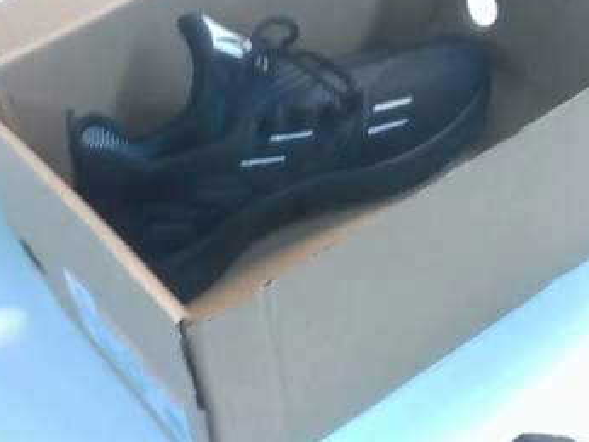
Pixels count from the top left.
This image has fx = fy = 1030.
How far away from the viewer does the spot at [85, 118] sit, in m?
0.508 m
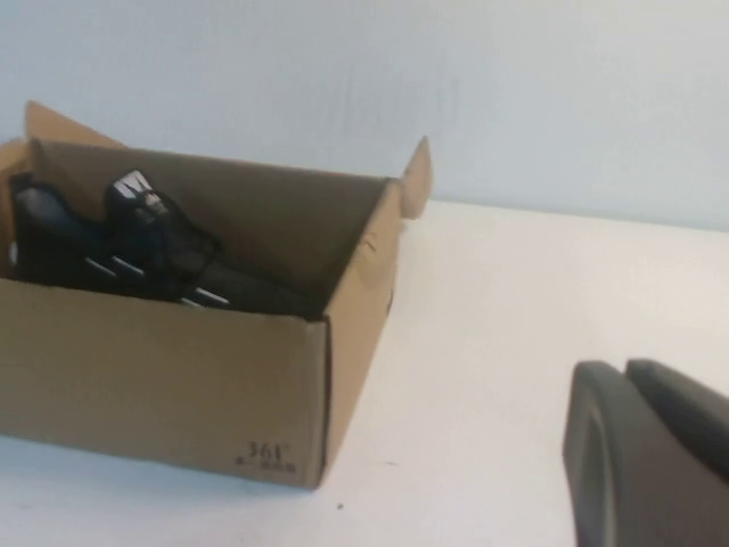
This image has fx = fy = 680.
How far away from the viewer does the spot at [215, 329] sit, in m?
0.351 m
